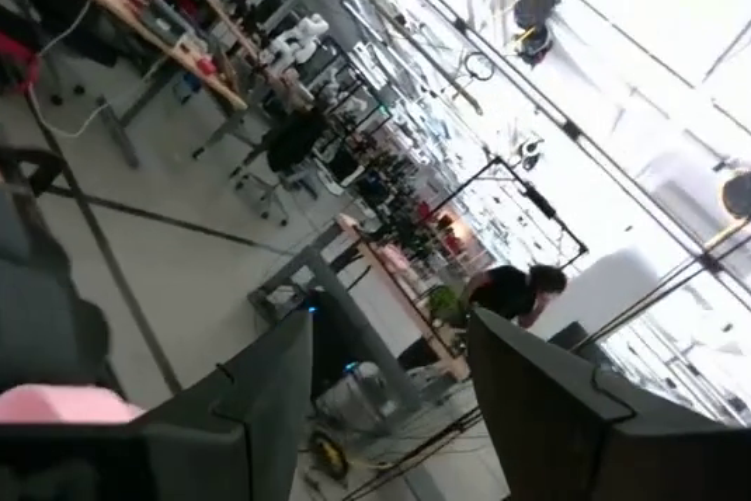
Question: To center the pink slide on the gripper's axis, what sideways and vertical motion is required?
Answer: 19.0 cm left, 11.5 cm down

Question: Along the gripper's forward direction, how far do the fingertips have left to the pink slide?
Answer: about 11.2 cm

